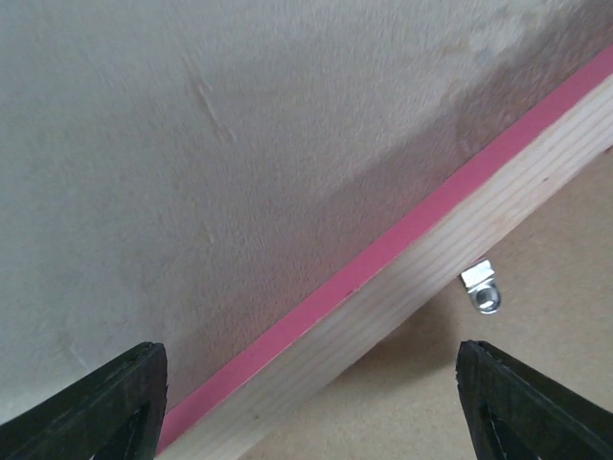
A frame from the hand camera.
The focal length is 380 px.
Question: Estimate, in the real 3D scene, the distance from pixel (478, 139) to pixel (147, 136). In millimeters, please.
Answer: About 89 mm, straight-line.

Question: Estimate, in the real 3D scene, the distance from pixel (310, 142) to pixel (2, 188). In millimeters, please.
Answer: About 79 mm, straight-line.

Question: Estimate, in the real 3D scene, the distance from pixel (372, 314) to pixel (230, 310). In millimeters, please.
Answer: About 39 mm, straight-line.

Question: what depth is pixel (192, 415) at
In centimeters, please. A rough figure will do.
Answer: 9 cm, roughly.

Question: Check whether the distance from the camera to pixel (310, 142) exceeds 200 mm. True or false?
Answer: False.

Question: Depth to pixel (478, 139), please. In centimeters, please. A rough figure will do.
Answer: About 10 cm from the camera.

